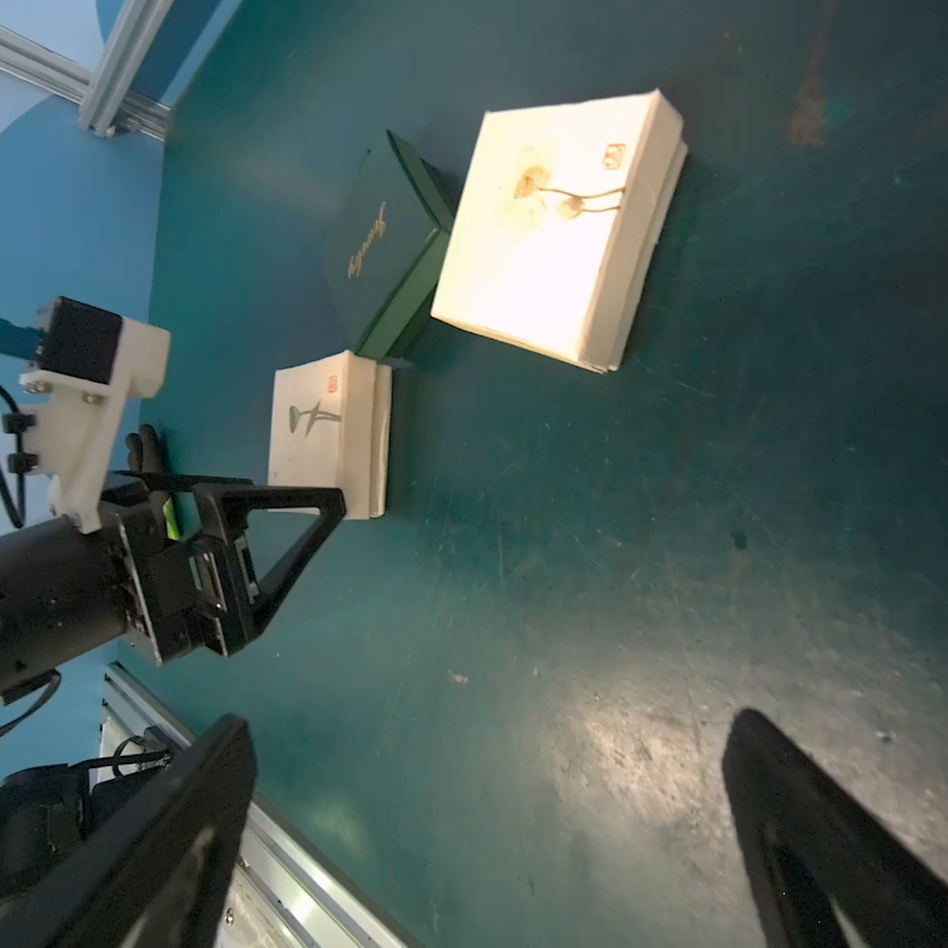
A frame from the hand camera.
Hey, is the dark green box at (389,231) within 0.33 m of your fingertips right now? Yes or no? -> yes
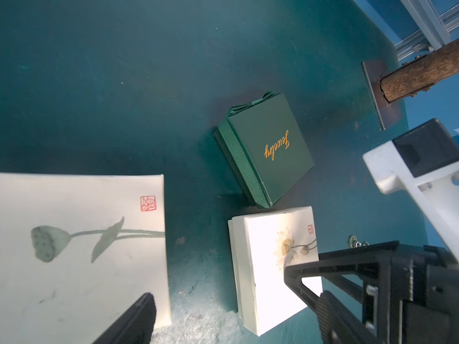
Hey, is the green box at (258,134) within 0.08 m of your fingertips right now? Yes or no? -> no
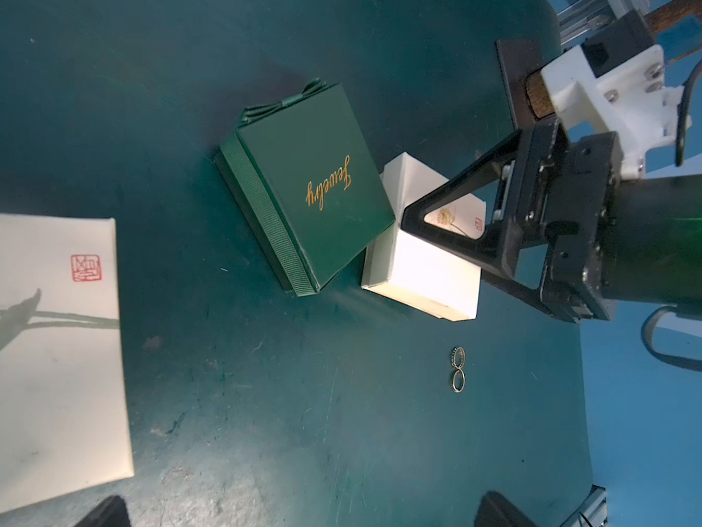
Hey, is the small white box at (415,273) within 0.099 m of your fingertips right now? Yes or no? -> no
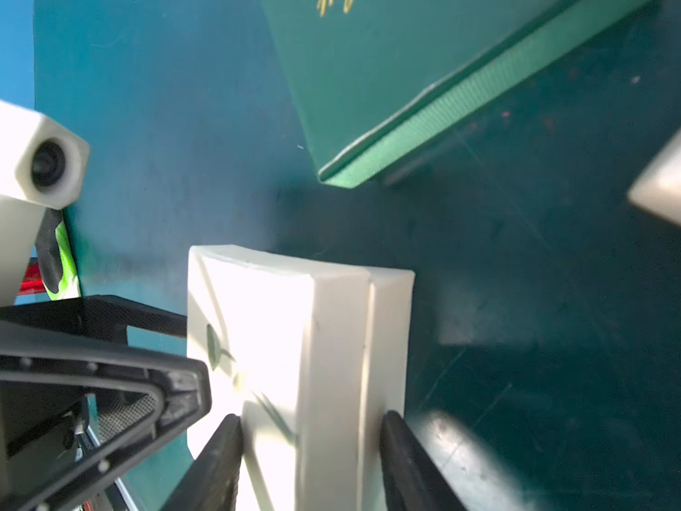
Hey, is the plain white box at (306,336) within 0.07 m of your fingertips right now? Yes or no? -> yes
